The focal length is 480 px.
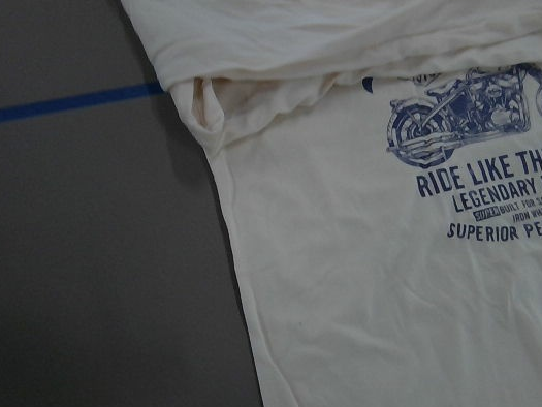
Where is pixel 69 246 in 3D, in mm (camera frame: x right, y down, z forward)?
(-123, 26, 294)

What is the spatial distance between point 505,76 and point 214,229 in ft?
0.804

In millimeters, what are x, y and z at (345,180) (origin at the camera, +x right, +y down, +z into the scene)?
(50, -16, 323)

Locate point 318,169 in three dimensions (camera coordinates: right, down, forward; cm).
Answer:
(3.2, -2.2, 32.3)

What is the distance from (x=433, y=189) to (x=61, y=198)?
0.241 meters

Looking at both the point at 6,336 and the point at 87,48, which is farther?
the point at 87,48

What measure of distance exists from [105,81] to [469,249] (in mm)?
267

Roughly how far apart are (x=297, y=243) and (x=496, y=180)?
5.73 inches

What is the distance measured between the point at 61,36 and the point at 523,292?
0.354 m

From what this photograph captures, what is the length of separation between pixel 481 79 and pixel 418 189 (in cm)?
10.7

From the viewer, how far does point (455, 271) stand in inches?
12.20

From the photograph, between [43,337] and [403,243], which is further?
[403,243]

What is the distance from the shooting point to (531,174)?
33.4 centimetres

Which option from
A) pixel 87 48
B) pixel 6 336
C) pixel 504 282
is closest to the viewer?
pixel 6 336

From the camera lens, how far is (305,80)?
344 millimetres

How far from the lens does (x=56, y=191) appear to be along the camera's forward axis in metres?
0.303

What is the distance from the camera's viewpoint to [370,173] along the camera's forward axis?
32.5 centimetres

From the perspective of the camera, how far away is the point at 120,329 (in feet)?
0.929

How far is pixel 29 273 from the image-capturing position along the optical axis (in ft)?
0.942

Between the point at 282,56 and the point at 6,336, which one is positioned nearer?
the point at 6,336

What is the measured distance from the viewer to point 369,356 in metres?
0.292

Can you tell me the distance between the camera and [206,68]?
32.1 cm

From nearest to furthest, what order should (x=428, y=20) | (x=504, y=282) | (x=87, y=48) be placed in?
1. (x=504, y=282)
2. (x=87, y=48)
3. (x=428, y=20)
